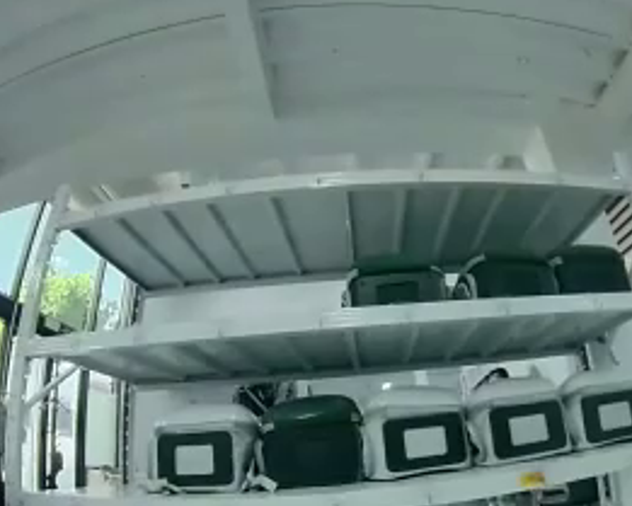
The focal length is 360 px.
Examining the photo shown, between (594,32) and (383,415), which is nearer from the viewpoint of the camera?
(383,415)

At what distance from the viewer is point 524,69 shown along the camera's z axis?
171.3 cm

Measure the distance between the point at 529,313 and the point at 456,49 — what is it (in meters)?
1.502

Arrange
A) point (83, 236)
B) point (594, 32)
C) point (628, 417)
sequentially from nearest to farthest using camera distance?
point (628, 417), point (83, 236), point (594, 32)

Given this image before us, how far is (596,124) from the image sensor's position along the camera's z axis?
1794 millimetres

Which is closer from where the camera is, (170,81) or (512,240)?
(512,240)

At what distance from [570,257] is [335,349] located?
2.688 feet

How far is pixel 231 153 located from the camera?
2.017 meters

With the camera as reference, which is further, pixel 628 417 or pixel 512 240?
pixel 512 240

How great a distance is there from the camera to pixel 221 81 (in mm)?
1926

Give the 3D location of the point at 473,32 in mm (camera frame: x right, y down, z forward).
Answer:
(685, -1106, 1603)

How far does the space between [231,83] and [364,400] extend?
1721 mm

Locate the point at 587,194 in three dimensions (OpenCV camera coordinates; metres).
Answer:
(0.863, -0.238, 1.004)

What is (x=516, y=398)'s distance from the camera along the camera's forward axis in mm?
832

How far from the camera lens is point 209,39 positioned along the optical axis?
67.95 inches

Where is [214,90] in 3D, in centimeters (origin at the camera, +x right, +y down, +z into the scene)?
(-54.8, -85.6, 197.5)

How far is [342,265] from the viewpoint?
1513 millimetres

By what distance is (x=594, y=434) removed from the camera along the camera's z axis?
735 millimetres

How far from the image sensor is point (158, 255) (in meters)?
1.419

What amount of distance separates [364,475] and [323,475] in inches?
4.29

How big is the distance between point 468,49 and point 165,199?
1.549 m

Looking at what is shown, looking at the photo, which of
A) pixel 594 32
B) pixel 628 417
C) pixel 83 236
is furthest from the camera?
pixel 594 32

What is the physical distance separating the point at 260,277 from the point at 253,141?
80.2 centimetres
